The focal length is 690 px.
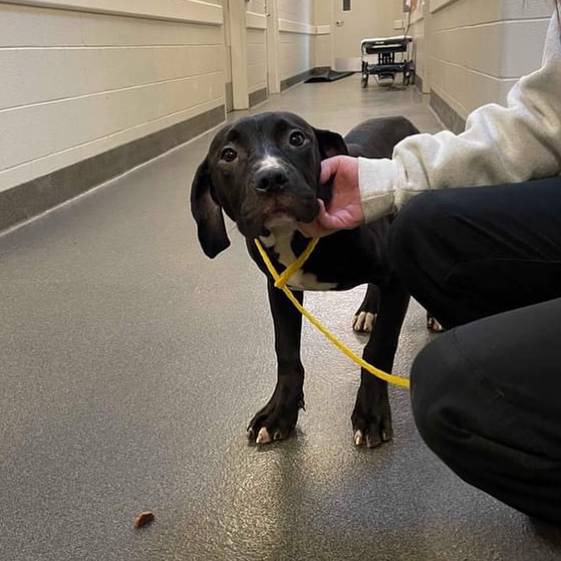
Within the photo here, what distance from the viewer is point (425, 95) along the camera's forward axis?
27.7 feet

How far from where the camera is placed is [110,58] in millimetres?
4133

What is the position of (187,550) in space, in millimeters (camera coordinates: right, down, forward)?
(-142, 415, 1065)

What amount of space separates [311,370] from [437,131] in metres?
3.58

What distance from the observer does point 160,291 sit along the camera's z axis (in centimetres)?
222

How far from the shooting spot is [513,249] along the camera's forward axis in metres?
0.86

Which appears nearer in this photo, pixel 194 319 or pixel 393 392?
pixel 393 392

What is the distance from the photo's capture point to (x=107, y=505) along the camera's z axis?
118cm

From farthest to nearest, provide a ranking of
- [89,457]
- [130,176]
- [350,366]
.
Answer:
[130,176] > [350,366] > [89,457]

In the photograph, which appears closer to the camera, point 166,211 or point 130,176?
point 166,211

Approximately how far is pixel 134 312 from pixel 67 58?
206 centimetres

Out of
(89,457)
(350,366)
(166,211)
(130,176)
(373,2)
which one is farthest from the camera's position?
(373,2)

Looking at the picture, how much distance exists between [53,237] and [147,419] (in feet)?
5.31

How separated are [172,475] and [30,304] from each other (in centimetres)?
109

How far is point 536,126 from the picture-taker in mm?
956

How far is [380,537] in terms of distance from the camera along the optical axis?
1.06 meters

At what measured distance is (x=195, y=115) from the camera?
593cm

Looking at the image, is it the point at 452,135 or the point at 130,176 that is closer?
the point at 452,135

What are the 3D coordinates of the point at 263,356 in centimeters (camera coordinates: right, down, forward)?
(-4, 19, 171)

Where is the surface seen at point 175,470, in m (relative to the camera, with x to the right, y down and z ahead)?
(-0.19, 0.35, 1.27)

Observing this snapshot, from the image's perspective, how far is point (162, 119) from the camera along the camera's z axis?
5074 mm

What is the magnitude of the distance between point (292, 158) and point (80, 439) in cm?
70

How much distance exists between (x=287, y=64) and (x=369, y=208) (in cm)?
1048
